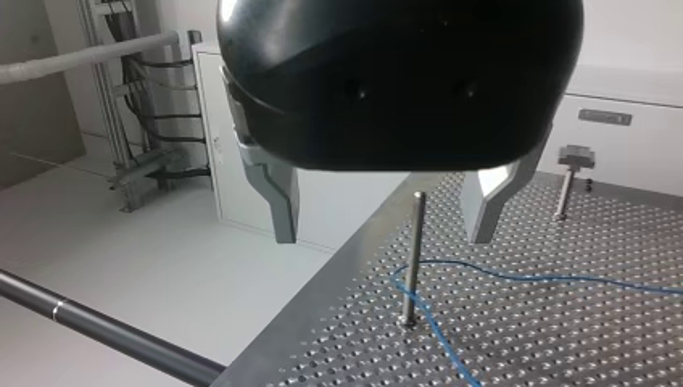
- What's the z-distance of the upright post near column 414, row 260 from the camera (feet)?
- 1.6 feet.
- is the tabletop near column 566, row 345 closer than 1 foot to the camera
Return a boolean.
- False
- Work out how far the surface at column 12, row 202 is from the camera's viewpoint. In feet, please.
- 7.1 feet.
